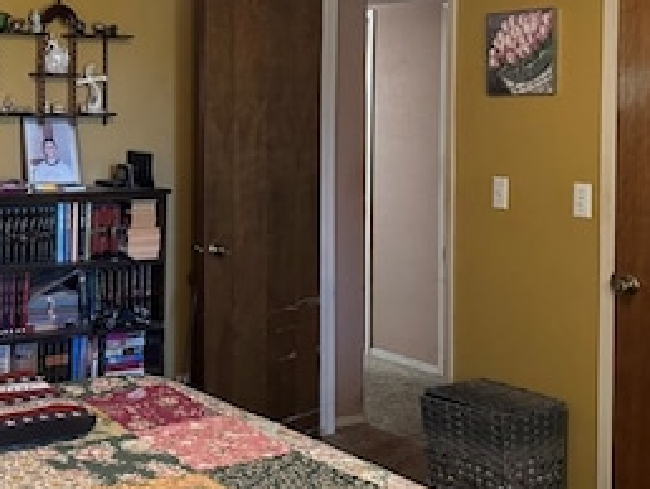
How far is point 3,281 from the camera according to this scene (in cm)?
388

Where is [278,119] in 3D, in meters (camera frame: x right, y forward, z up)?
(-0.20, 4.52, 0.54)

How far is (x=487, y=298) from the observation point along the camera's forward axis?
4.13 m

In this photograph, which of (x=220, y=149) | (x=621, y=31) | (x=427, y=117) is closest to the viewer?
(x=621, y=31)

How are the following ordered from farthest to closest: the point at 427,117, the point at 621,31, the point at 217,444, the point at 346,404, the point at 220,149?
the point at 427,117 → the point at 346,404 → the point at 220,149 → the point at 621,31 → the point at 217,444

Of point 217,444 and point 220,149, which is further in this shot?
point 220,149

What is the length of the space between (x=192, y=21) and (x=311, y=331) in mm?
1476

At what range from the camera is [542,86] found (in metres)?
3.85

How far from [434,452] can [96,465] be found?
1.85 meters

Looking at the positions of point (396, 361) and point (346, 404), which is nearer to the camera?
point (346, 404)

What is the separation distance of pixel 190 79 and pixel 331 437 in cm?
175

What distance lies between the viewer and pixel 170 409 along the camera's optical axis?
2735mm

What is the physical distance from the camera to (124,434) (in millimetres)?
2508

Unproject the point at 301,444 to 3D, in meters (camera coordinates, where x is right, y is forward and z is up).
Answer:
(-0.06, 2.52, -0.46)

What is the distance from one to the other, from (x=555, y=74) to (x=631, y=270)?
2.36 feet

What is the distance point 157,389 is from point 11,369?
1.28m

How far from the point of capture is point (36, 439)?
2.39m

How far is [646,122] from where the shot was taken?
3.56m

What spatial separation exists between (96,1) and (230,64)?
2.01ft

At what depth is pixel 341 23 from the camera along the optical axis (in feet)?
16.0

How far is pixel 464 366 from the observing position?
4.24 metres

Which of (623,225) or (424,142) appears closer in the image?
(623,225)

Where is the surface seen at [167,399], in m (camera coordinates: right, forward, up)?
(-0.42, 2.82, -0.41)
